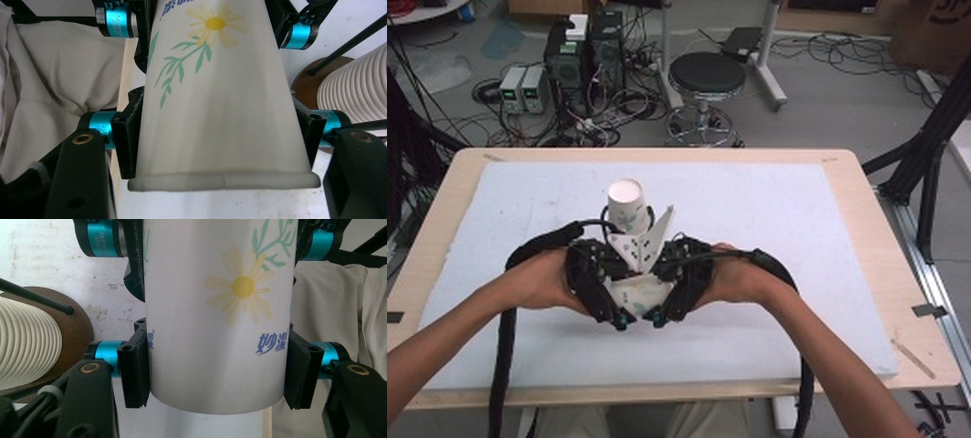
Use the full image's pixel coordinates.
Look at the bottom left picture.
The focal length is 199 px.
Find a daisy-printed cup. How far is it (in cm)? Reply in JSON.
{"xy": [219, 324], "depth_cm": 5.4}
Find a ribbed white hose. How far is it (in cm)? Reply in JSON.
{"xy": [27, 344], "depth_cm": 14.0}
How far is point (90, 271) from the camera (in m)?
0.20
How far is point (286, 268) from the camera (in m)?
0.06
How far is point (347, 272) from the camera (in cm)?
37.4
